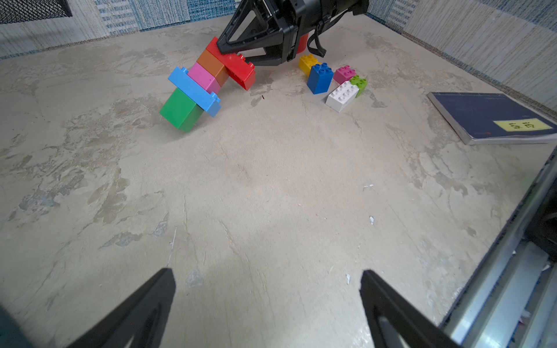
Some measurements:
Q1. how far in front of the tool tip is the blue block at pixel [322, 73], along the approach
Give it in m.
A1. about 0.327m

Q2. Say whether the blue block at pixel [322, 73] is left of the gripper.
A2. no

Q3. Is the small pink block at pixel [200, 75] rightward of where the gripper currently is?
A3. no

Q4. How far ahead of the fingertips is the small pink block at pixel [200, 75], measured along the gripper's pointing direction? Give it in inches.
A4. about 8.2in

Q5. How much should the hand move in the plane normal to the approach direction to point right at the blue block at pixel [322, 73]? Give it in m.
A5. right by 0.094m; up by 0.073m

